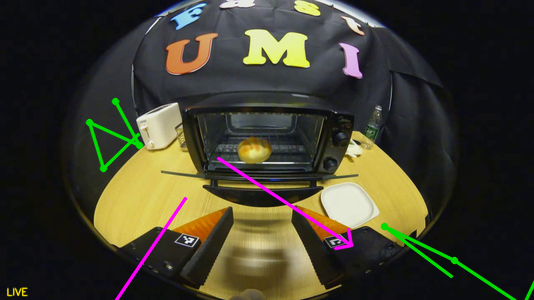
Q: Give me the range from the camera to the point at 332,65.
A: 0.477 m or so.
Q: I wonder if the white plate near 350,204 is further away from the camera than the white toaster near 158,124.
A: no
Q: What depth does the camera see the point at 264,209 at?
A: Close to 0.242 m.
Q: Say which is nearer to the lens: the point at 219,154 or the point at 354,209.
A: That would be the point at 354,209.
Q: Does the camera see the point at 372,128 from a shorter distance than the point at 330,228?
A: no
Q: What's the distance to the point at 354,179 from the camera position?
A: Depth: 0.305 m.
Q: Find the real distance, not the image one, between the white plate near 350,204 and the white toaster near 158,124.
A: It's about 0.616 m.
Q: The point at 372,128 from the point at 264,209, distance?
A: They're about 0.516 m apart.
